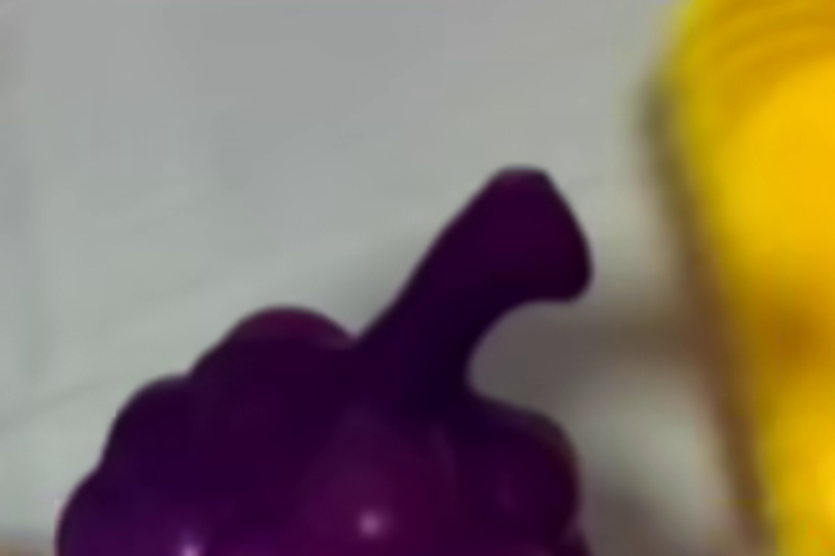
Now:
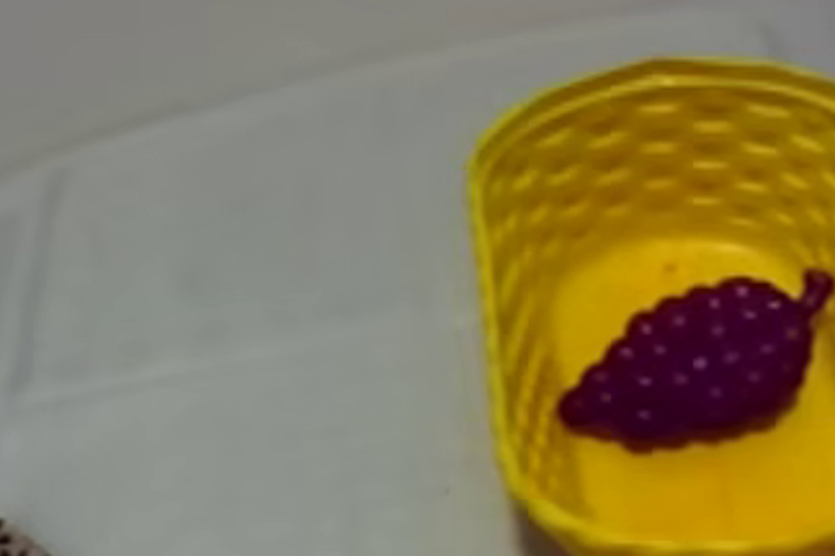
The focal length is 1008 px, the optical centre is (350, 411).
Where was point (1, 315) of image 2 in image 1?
out of view
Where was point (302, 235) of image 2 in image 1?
[361, 86]
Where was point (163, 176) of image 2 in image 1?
[140, 21]
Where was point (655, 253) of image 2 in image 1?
out of view
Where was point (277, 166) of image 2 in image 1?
out of view
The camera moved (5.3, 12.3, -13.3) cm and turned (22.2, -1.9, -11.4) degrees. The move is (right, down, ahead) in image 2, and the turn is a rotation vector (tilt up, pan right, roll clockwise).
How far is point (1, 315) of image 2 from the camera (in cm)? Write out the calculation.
In image 1: out of view, so can't triangulate
Depth by eye ≈ 55.3 cm
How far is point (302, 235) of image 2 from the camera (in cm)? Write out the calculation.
In image 1: (361, 86)
Lens distortion: too large to triangulate
Depth by eye ≈ 53.1 cm
